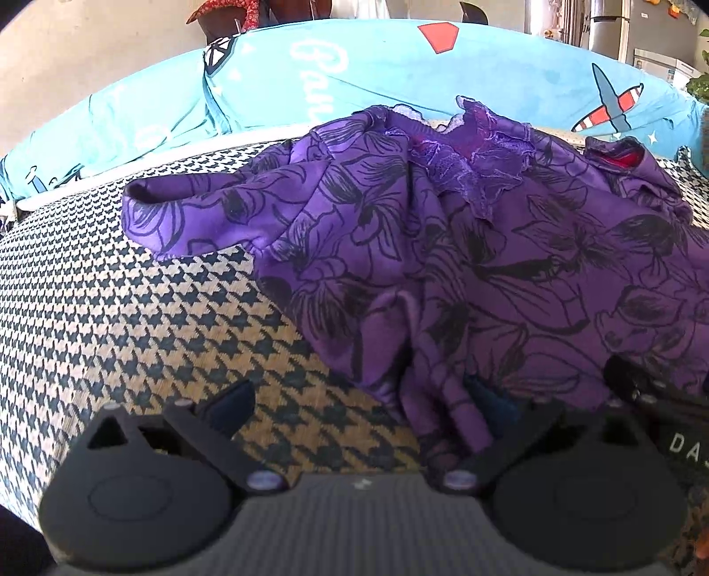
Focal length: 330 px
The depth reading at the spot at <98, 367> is 7.2 in.
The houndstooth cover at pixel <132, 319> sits 8.4 in from the camera.
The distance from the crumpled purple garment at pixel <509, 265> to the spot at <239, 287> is 7.4 in.
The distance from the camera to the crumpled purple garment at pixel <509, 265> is 7.8 in.
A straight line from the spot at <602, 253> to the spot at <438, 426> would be 7.4 in long.
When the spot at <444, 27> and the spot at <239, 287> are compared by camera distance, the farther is the spot at <444, 27>.
